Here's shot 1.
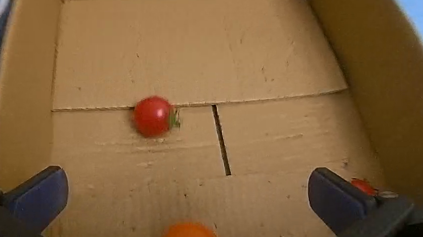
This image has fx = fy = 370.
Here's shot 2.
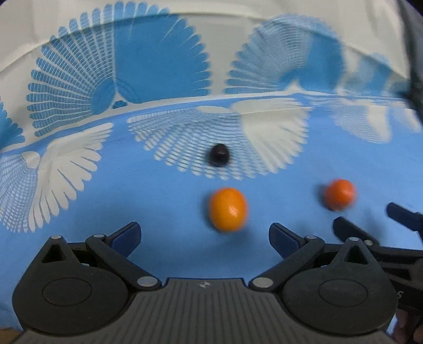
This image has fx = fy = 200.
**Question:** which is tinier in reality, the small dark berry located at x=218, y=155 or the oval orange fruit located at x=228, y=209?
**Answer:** The small dark berry.

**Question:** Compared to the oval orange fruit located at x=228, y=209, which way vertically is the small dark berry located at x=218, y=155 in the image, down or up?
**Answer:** Up.

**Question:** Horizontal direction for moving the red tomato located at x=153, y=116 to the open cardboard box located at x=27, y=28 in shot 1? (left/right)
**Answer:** Left.

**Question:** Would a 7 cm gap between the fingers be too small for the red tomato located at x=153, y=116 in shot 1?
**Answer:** No.

